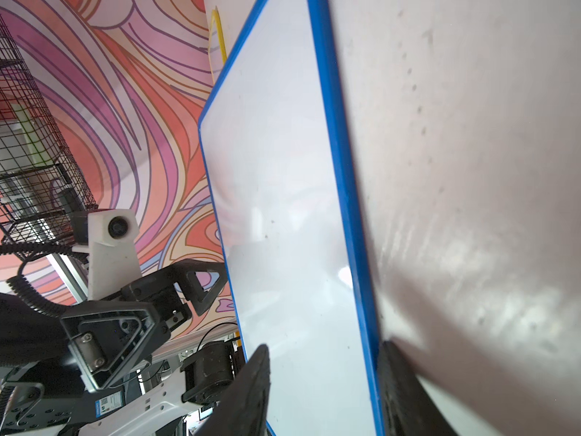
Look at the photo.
Q1. The whiteboard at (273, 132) sits on which side of the fingers, left or right? Return JSON.
A1. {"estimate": "left"}

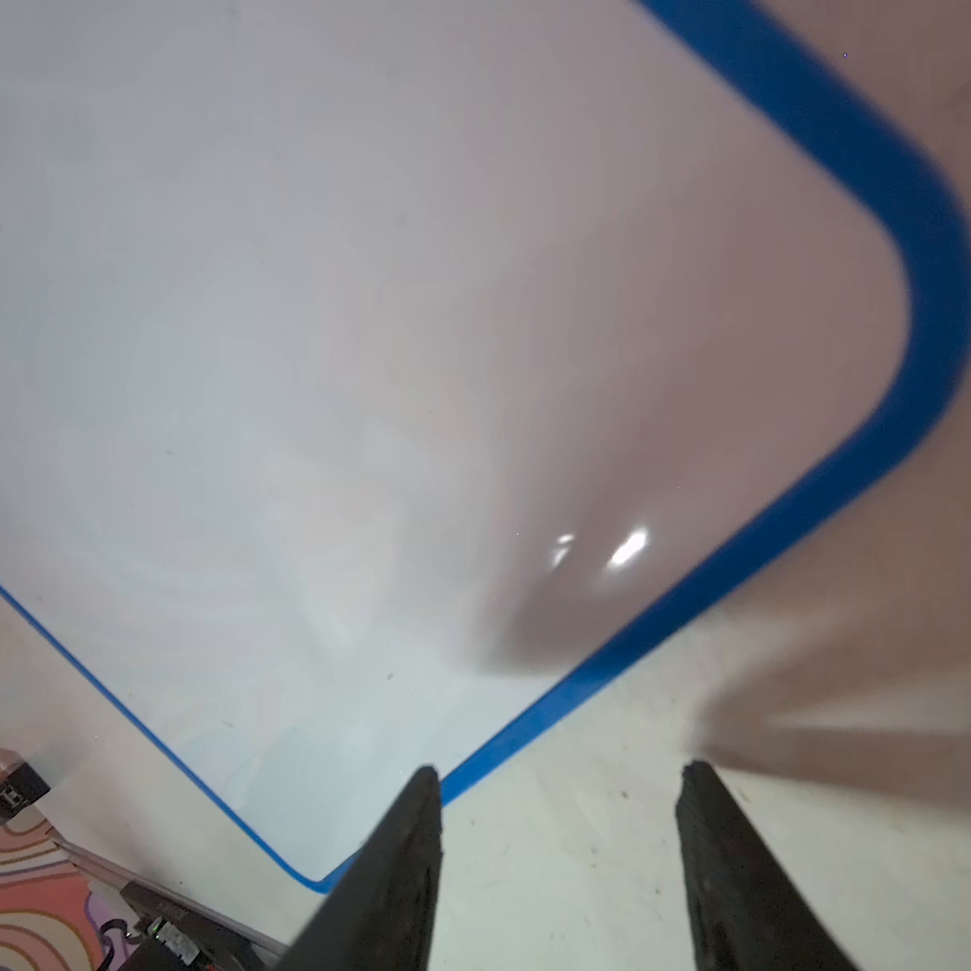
Q2. The whiteboard at (385, 315) sits on which side of the fingers, left or right? Return JSON.
A2. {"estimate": "left"}

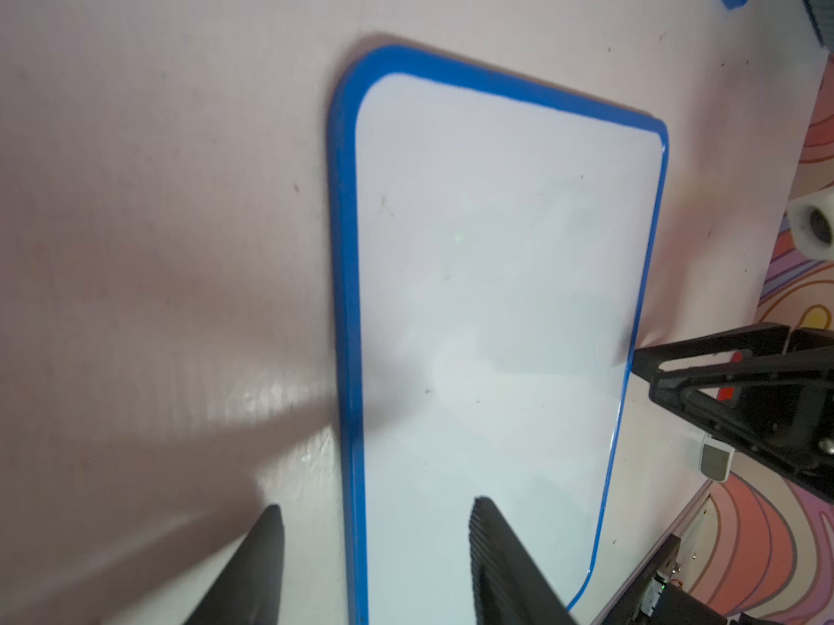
Q3. The whiteboard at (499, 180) sits on which side of the fingers, left or right? Return JSON.
A3. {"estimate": "right"}

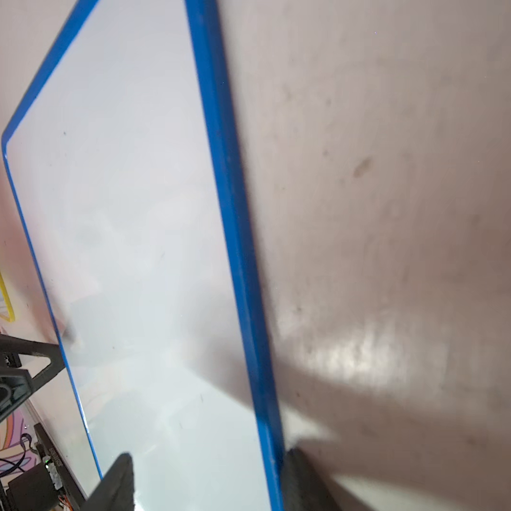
Q4. The blue-edged rectangular whiteboard at (122, 148) sits on which side of the fingers, left or right? Return JSON.
A4. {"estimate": "left"}

